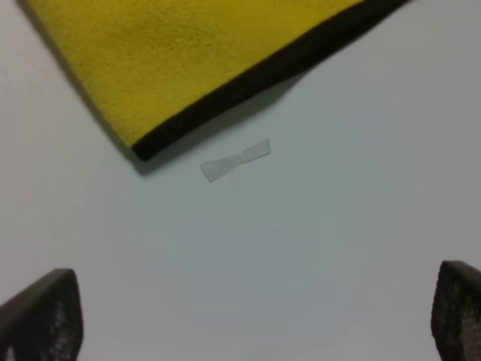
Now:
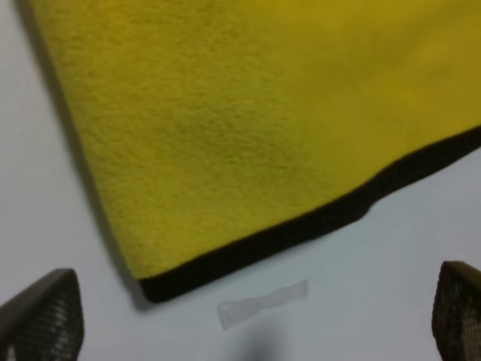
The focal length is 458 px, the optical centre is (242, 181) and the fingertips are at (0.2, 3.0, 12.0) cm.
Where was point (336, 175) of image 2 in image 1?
[253, 43]
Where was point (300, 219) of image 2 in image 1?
[234, 81]
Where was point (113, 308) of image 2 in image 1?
[122, 176]
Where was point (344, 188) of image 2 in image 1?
[264, 52]
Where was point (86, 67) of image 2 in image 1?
[52, 4]
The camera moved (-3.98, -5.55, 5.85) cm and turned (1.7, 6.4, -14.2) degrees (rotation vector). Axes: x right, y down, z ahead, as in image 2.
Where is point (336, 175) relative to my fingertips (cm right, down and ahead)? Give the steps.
Same point in image 1: (253, 43)
Lens distortion: small
Without the rotation = (253, 43) rotated by (-1.7, -6.4, 14.2) degrees = (234, 58)
Disparity in y = 58 - 175 = -117 px
Pixels from centre = 58 - 181 = -123 px
Depth = (focal length * move down - pixels from centre * move ahead) / disparity = (458 * (-5.55) - (-123) * 5.85) / (-117) = (-2541.9 - (-719.55)) / (-117) = -1822.35 / (-117) = 15.6 cm
Right of the camera = (x - centre x) * depth / focal length = (336 - 242) * 15.6 / 458 = 3.2 cm
Down from the camera = (y - centre y) * depth / focal length = (175 - 181) * 15.6 / 458 = -0.2 cm
Offset = (right, down, depth) - fingertips = (3.2, -0.2, 15.6) - (0.2, 3.0, 12.0) = (3.0, -3.2, 3.6) cm
Is that point where the fingertips would close? no
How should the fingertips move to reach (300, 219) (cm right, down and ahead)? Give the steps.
Same point in image 1: (234, 81)
Lens distortion: small
Without the rotation = (234, 81) rotated by (-1.7, -6.4, 14.2) degrees = (206, 89)
Disparity in y = 89 - 219 = -130 px
Pixels from centre = 89 - 181 = -92 px
Depth = (focal length * move down - pixels from centre * move ahead) / disparity = (458 * (-5.55) - (-92) * 5.85) / (-130) = (-2541.9 - (-538.2)) / (-130) = -2003.7 / (-130) = 15.4 cm
Right of the camera = (x - centre x) * depth / focal length = (300 - 242) * 15.4 / 458 = 2.0 cm
Down from the camera = (y - centre y) * depth / focal length = (219 - 181) * 15.4 / 458 = 1.3 cm
Offset = (right, down, depth) - fingertips = (2.0, 1.3, 15.4) - (0.2, 3.0, 12.0) = (1.8, -1.7, 3.4) cm
Is that point where the fingertips would close? no
